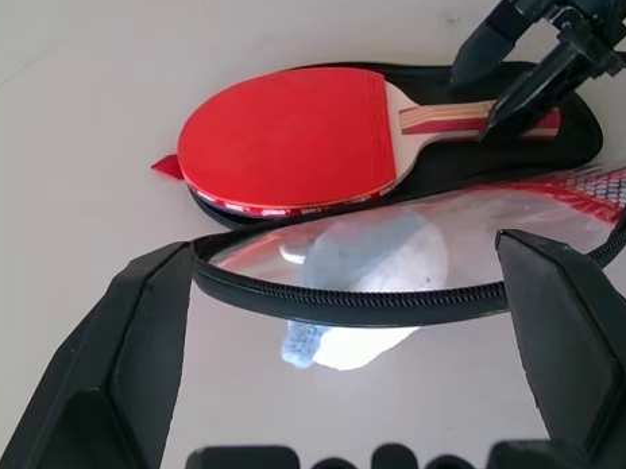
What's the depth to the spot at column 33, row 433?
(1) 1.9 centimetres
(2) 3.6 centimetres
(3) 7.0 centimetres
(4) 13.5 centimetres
(3)
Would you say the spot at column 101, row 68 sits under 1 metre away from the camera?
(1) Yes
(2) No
(1)
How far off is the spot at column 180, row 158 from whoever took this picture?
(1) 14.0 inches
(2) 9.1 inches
(1)
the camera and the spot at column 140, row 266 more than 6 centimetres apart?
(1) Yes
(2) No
(1)
